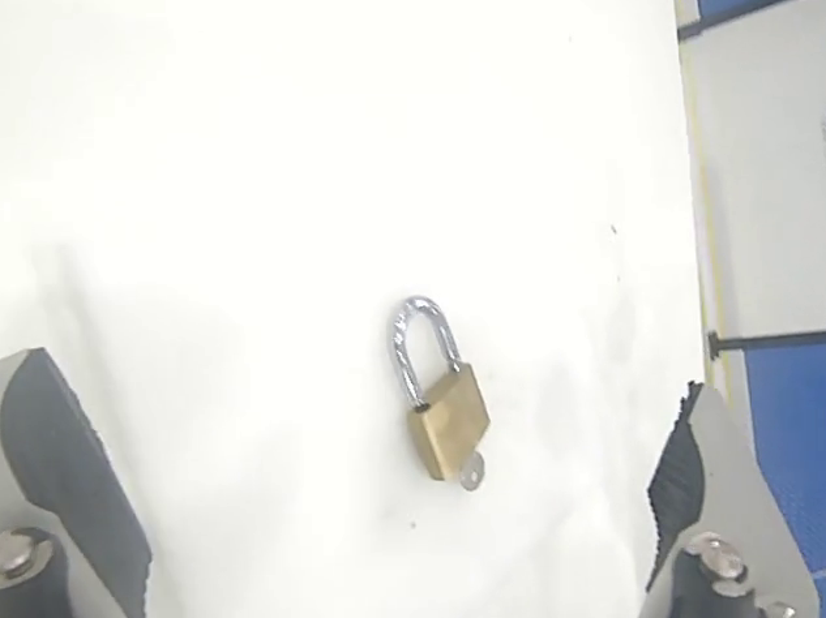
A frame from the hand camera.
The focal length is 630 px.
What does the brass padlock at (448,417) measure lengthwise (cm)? 9.3 cm
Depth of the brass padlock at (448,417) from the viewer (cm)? 27.7 cm
